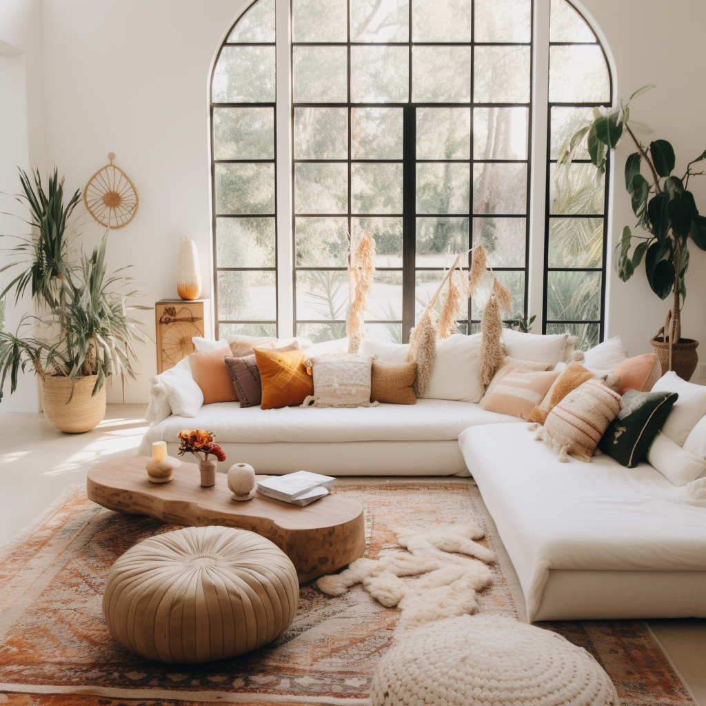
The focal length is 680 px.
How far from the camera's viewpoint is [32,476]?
4027 mm

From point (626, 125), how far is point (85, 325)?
4.24 m

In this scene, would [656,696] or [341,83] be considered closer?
[656,696]

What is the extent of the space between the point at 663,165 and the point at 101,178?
175 inches

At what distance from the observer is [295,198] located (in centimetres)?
570

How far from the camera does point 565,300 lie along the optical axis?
571cm

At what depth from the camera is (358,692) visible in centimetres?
204

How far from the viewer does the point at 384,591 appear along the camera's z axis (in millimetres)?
2592

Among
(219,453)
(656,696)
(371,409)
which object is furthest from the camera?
(371,409)

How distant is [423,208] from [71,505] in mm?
3583

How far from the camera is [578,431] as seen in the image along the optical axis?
3.20 m

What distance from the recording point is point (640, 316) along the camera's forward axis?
18.2ft

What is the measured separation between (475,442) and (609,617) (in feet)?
4.49

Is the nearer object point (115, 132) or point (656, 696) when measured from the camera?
point (656, 696)

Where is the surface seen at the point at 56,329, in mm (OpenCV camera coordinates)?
(-2468, -192, 5621)

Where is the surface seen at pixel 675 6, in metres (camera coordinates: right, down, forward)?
(2.53, -2.72, 5.31)

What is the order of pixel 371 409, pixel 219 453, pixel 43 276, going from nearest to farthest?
pixel 219 453
pixel 371 409
pixel 43 276

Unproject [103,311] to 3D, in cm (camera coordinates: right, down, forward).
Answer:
(-184, -30, 500)

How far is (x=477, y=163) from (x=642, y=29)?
162 centimetres

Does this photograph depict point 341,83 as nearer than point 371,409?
No

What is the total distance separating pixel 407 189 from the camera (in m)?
5.65

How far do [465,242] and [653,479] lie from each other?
10.4 feet

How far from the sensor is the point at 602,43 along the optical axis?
215 inches
